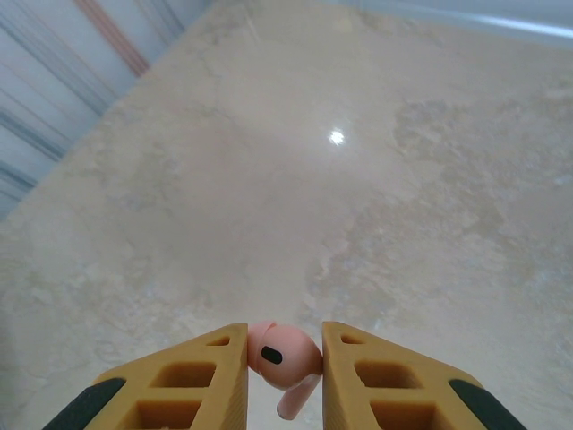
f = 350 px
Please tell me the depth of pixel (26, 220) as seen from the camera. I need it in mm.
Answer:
551
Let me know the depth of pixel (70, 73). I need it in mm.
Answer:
605
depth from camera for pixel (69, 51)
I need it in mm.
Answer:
590
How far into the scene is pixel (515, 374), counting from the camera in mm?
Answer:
270
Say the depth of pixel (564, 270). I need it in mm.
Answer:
290
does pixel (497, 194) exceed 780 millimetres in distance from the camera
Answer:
no
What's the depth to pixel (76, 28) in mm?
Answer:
582
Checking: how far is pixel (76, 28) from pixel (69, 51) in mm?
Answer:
40
